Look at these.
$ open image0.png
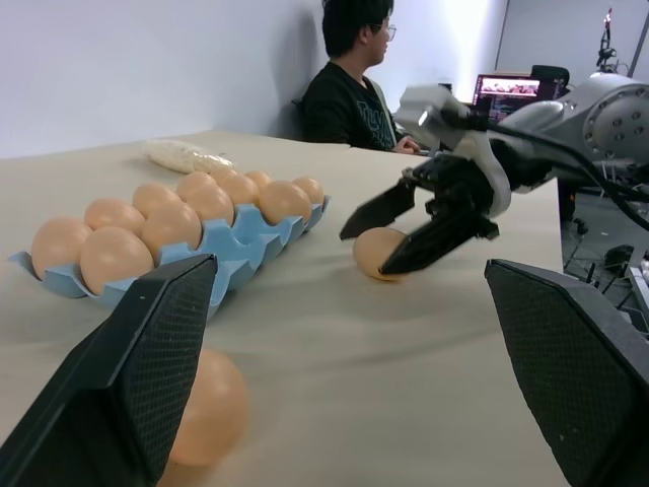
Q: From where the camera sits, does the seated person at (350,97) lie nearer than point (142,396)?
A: No.
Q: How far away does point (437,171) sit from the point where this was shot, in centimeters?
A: 28.2
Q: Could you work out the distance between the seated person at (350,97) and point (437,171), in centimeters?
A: 94.5
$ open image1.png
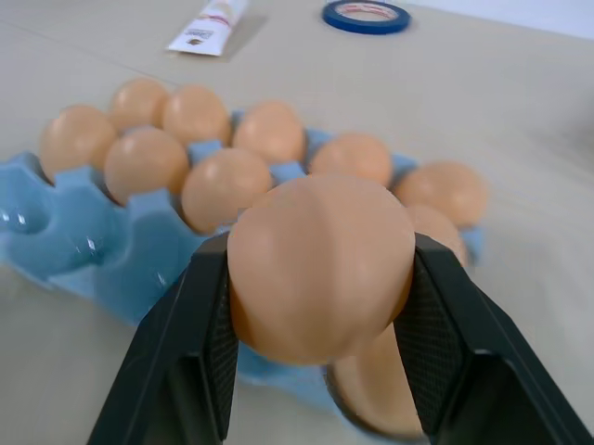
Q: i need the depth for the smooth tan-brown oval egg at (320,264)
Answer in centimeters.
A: 7.0
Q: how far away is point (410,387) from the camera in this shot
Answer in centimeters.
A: 7.9
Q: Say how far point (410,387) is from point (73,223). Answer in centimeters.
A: 16.4
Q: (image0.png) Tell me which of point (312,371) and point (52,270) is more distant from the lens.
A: point (52,270)
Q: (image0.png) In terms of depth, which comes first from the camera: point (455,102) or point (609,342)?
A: point (609,342)
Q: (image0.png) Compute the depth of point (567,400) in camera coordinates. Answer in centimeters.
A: 7.0
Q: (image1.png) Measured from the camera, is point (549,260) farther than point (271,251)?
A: Yes.
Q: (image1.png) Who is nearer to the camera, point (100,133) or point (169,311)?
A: point (169,311)
